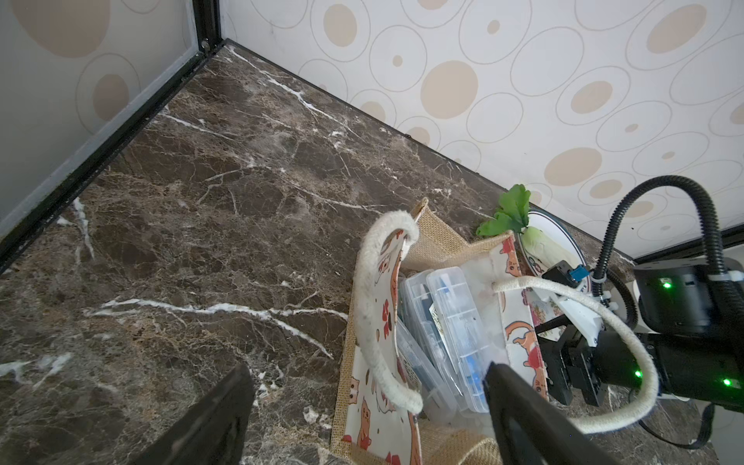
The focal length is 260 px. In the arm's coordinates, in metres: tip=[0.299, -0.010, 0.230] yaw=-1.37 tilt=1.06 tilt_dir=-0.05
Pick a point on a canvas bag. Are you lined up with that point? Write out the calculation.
Canvas bag: at (378, 433)
Going straight down, the gripper lands at: (281, 391)
Offset right in the picture ≈ 0.075 m
Offset up in the picture ≈ -0.029 m
Picture right, in the arm's axes = (cos(yaw), sin(yaw)) = (cos(-1.37), sin(-1.37)) = (0.199, -0.980)
Picture up, in the arm's axes = (-sin(yaw), cos(yaw)) = (0.980, 0.199)
Move = offset right × picture right + offset up × picture up = 0.075 × (0.199, -0.980) + (-0.029) × (0.980, 0.199) = (-0.013, -0.079) m
Target = tip + move = (0.299, -0.010) + (-0.013, -0.079) = (0.286, -0.089) m
Distance to move = √((-0.013)² + (-0.079)²) = 0.080 m
Lined up (within 0.02 m)? 0.080 ≥ 0.02, so no
